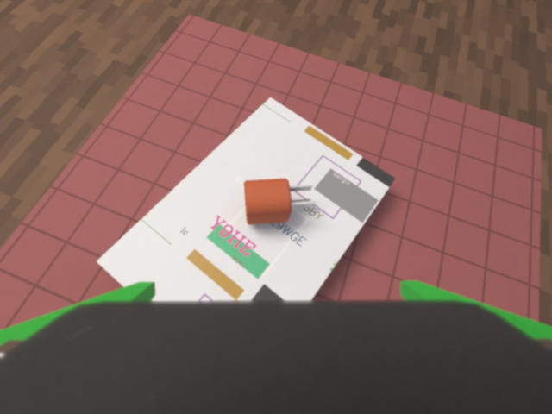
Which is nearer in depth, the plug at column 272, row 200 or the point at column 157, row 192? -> The plug at column 272, row 200 sits closer.
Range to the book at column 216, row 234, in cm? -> Looks like 20.9cm.
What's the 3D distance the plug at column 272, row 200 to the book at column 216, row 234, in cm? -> ~5.2cm
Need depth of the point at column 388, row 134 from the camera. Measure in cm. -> Its depth is about 28.4cm.
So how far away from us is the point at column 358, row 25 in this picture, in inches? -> 13.7in, roughly.
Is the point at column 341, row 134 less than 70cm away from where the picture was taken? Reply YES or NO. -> YES
